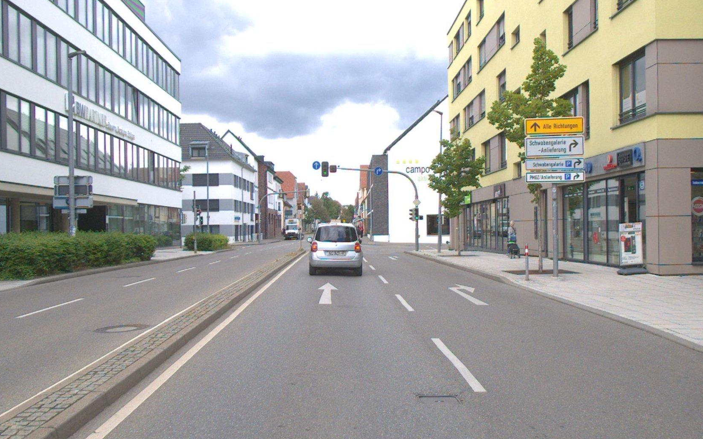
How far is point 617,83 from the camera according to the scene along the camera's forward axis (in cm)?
2114

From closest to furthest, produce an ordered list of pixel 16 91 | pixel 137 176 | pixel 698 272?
pixel 698 272 < pixel 16 91 < pixel 137 176

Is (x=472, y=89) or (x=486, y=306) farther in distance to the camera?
(x=472, y=89)

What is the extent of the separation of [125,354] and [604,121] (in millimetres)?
18823

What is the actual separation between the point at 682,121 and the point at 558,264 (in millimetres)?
9690

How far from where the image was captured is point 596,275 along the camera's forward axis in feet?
67.2

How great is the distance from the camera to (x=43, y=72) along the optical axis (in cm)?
3247

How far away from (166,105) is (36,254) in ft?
113

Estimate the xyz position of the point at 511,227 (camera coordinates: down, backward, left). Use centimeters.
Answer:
(37, -3071, -717)

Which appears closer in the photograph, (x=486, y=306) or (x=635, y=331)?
(x=635, y=331)

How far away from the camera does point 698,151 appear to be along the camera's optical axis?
60.6 feet

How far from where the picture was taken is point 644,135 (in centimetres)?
1934

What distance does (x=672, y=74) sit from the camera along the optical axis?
1855cm

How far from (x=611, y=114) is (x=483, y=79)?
20.4 m

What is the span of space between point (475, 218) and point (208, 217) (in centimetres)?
4000

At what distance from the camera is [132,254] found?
3236 centimetres

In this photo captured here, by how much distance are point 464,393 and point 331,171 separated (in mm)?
42649

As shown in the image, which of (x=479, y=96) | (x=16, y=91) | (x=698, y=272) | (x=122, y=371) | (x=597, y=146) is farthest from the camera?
(x=479, y=96)

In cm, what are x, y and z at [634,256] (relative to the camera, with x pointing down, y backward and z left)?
(98, -1909, -789)

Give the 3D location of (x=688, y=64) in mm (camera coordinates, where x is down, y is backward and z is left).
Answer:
(-4006, -18573, -9152)

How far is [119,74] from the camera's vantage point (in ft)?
140

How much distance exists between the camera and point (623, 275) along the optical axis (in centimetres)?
1901
